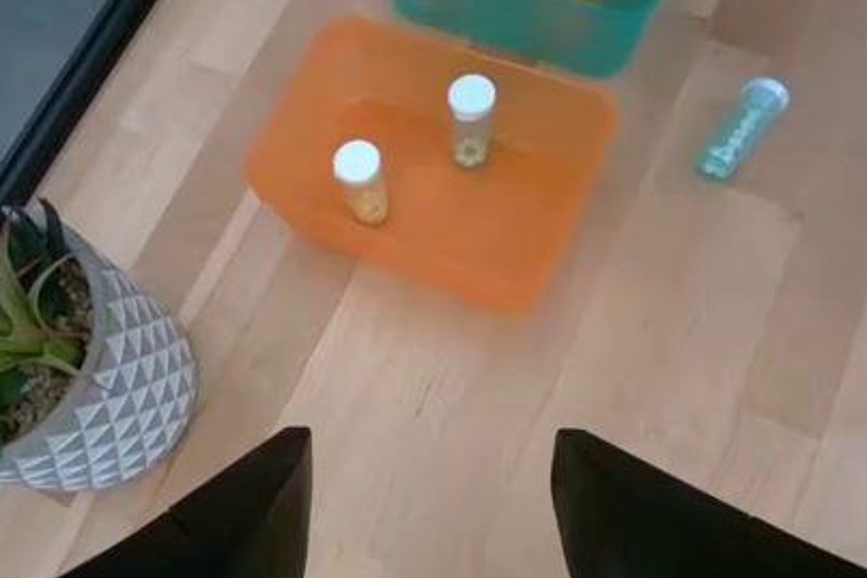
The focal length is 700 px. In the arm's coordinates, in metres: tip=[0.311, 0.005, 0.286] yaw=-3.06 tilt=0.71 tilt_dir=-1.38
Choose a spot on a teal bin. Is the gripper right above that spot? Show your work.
Teal bin: at (506, 11)
Going straight down, the gripper lands at: (438, 570)
Error right in the image ~ 0.056 m
Error up in the image ~ 0.337 m
Image right, in the arm's axes = (cos(yaw), sin(yaw)) = (cos(-3.06), sin(-3.06)) = (-0.997, -0.082)
Image up, in the arm's axes = (-sin(yaw), cos(yaw)) = (0.082, -0.997)
Move = error right * image right + error up * image up = 0.056 * (-0.997, -0.082) + 0.337 * (0.082, -0.997) = (-0.028, -0.341) m
Target = tip + move = (0.311, 0.005) + (-0.028, -0.341) = (0.283, -0.336) m
Distance to move = sqrt((-0.028)**2 + (-0.341)**2) = 0.342 m
Lined up (within 0.02 m)? 0.342 >= 0.02, so no
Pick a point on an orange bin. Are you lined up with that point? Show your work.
Orange bin: at (474, 235)
Going straight down, the gripper lands at: (438, 570)
Error right in the image ~ 0.030 m
Error up in the image ~ 0.202 m
Image right, in the arm's axes = (cos(yaw), sin(yaw)) = (cos(-3.06), sin(-3.06)) = (-0.997, -0.082)
Image up, in the arm's axes = (-sin(yaw), cos(yaw)) = (0.082, -0.997)
Move = error right * image right + error up * image up = 0.030 * (-0.997, -0.082) + 0.202 * (0.082, -0.997) = (-0.013, -0.204) m
Target = tip + move = (0.311, 0.005) + (-0.013, -0.204) = (0.298, -0.199) m
Distance to move = sqrt((-0.013)**2 + (-0.204)**2) = 0.204 m
Lined up (within 0.02 m)? 0.204 >= 0.02, so no
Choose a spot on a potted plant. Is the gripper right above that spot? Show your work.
Potted plant: at (9, 357)
Going straight down, the gripper lands at: (438, 570)
Error right in the image ~ -0.178 m
Error up in the image ~ 0.080 m
Image right, in the arm's axes = (cos(yaw), sin(yaw)) = (cos(-3.06), sin(-3.06)) = (-0.997, -0.082)
Image up, in the arm's axes = (-sin(yaw), cos(yaw)) = (0.082, -0.997)
Move = error right * image right + error up * image up = -0.178 * (-0.997, -0.082) + 0.080 * (0.082, -0.997) = (0.184, -0.065) m
Target = tip + move = (0.311, 0.005) + (0.184, -0.065) = (0.495, -0.060) m
Distance to move = sqrt(0.184**2 + (-0.065)**2) = 0.195 m
Lined up (within 0.02 m)? 0.195 >= 0.02, so no
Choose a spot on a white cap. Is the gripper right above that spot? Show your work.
White cap: at (474, 89)
Going straight down, the gripper lands at: (438, 570)
Error right in the image ~ 0.030 m
Error up in the image ~ 0.258 m
Image right, in the arm's axes = (cos(yaw), sin(yaw)) = (cos(-3.06), sin(-3.06)) = (-0.997, -0.082)
Image up, in the arm's axes = (-sin(yaw), cos(yaw)) = (0.082, -0.997)
Move = error right * image right + error up * image up = 0.030 * (-0.997, -0.082) + 0.258 * (0.082, -0.997) = (-0.009, -0.260) m
Target = tip + move = (0.311, 0.005) + (-0.009, -0.260) = (0.302, -0.255) m
Distance to move = sqrt((-0.009)**2 + (-0.260)**2) = 0.260 m
Lined up (within 0.02 m)? 0.260 >= 0.02, so no
